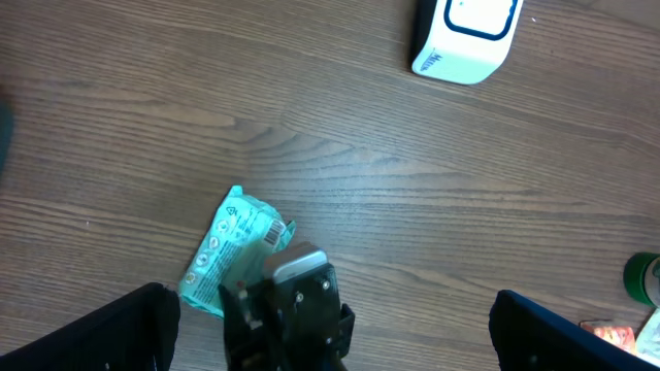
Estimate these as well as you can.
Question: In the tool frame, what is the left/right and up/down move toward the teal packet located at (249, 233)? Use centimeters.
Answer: In the gripper's own frame, pointing the fingers straight at the teal packet located at (249, 233) calls for a shift of 8 cm left and 12 cm down.

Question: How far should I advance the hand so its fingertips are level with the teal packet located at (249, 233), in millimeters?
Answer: About 208 mm, forward only.

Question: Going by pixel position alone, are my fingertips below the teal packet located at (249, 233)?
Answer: Yes.

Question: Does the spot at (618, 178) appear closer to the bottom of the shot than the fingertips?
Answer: No.

